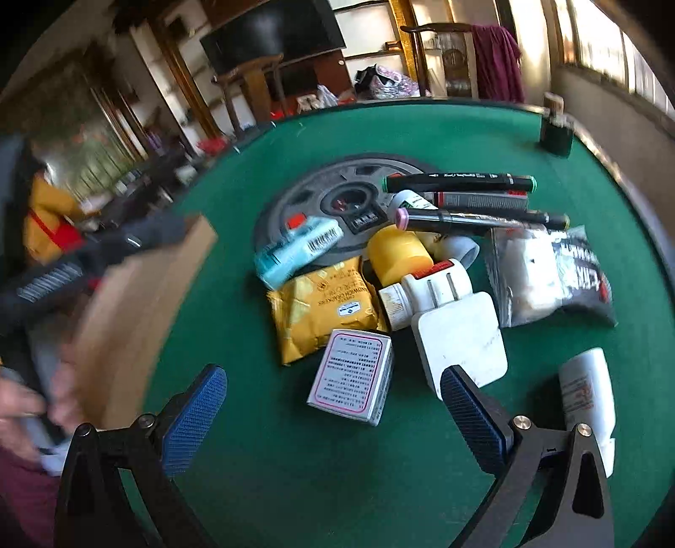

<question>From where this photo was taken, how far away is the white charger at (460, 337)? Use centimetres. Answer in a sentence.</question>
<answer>Measured from the camera, the white charger at (460, 337) is 12.3cm away.</answer>
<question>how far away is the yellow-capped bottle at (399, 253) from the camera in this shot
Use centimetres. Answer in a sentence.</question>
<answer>From where the picture was taken, the yellow-capped bottle at (399, 253) is about 16.3cm away.</answer>
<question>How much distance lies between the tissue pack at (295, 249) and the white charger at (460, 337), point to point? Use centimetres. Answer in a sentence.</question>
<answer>The tissue pack at (295, 249) and the white charger at (460, 337) are 14.2cm apart.</answer>
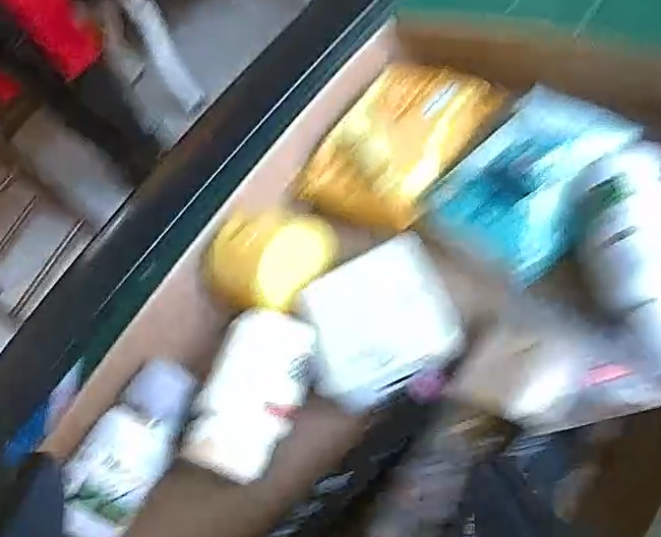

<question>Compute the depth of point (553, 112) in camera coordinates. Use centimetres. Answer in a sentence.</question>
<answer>Seen from the camera, point (553, 112) lies at a depth of 22.6cm.</answer>
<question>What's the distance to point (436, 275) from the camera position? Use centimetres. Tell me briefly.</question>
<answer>The range from the camera to point (436, 275) is 23.7cm.</answer>
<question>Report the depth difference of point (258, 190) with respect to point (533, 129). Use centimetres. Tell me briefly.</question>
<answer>The difference in camera distance, point (258, 190) minus point (533, 129), is 5.4cm.</answer>
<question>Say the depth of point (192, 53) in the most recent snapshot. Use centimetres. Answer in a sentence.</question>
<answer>Seen from the camera, point (192, 53) in the most recent snapshot lies at a depth of 217.9cm.</answer>
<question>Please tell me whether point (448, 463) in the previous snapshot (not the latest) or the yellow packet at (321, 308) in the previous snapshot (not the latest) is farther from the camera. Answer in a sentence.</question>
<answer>Of point (448, 463) in the previous snapshot (not the latest) and the yellow packet at (321, 308) in the previous snapshot (not the latest), the one sitting further away is the yellow packet at (321, 308) in the previous snapshot (not the latest).</answer>
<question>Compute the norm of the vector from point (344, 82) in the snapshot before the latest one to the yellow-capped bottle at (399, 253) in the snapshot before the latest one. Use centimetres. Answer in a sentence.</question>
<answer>The real-world distance between point (344, 82) in the snapshot before the latest one and the yellow-capped bottle at (399, 253) in the snapshot before the latest one is approximately 226.3cm.</answer>
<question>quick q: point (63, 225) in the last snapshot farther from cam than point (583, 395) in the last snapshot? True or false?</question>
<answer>True</answer>
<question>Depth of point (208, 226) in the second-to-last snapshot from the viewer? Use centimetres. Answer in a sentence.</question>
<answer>From where the picture was taken, point (208, 226) in the second-to-last snapshot is about 29.7cm away.</answer>
